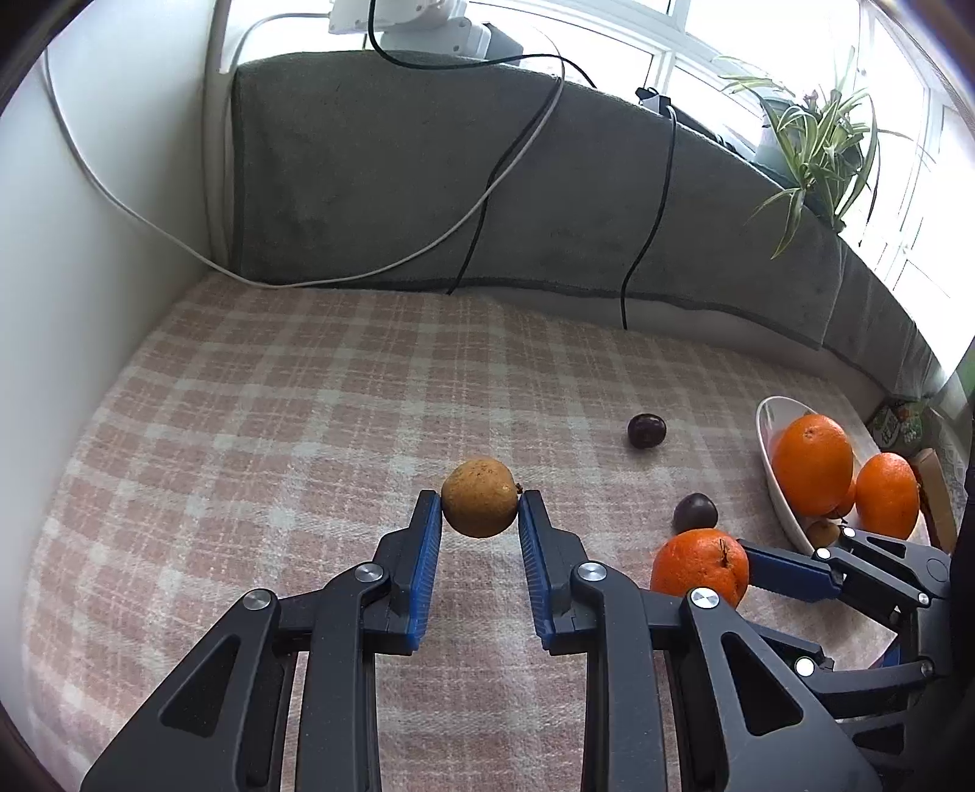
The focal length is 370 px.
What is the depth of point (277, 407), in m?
0.183
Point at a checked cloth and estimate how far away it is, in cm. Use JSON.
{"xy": [244, 396], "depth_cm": 18.3}
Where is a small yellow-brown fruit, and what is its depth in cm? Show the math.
Pixel: (480, 497)
Endpoints: (452, 527), (509, 470)
Size in pixels = sqrt((509 - 452)^2 + (527 - 470)^2) = 81 px
Real size: about 2.7 cm
Distance = focal length * real size / size in pixels = 370 * 2.7 / 81 = 12.3 cm
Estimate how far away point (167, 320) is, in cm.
20.7
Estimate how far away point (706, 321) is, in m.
0.338
